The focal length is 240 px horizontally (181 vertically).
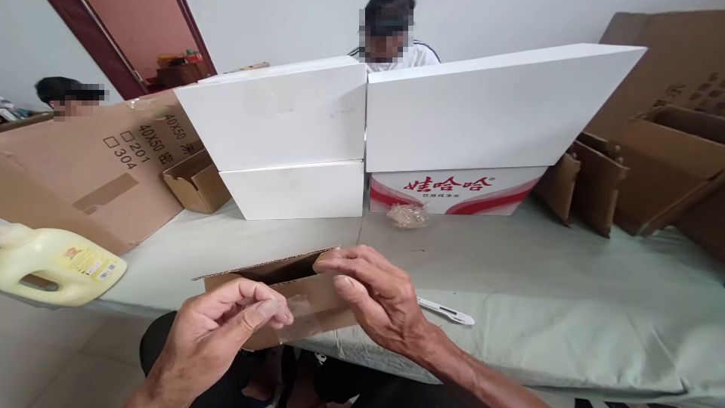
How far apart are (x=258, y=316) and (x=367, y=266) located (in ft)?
0.367

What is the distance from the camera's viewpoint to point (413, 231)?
2.118ft

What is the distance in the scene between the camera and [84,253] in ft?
1.247

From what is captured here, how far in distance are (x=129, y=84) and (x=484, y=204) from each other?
2520 millimetres

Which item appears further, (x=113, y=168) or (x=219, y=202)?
(x=219, y=202)

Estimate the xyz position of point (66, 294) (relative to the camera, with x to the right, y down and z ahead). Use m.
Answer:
(-0.633, 0.260, 0.366)

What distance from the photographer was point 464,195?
64.0 cm

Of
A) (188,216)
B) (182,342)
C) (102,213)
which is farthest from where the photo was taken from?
(188,216)

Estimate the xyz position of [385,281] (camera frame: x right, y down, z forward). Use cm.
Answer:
(1.9, 9.3, 22.2)

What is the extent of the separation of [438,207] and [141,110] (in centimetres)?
82.3

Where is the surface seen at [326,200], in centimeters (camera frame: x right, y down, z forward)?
(-9.7, -1.1, 62.9)

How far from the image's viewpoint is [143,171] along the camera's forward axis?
0.542m

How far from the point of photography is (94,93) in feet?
2.886

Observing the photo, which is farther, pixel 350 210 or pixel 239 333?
pixel 350 210

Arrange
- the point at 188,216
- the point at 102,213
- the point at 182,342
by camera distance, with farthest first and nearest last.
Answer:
the point at 188,216 → the point at 102,213 → the point at 182,342

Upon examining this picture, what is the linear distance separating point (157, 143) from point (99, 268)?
17.95 inches

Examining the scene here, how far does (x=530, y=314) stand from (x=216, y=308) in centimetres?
52.2

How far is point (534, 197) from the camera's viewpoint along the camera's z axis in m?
0.719

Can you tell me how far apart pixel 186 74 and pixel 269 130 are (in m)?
6.099

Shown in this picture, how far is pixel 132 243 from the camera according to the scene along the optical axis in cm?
53.3

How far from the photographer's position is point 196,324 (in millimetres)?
156

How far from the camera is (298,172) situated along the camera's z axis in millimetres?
548

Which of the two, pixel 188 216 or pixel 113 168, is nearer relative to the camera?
pixel 113 168
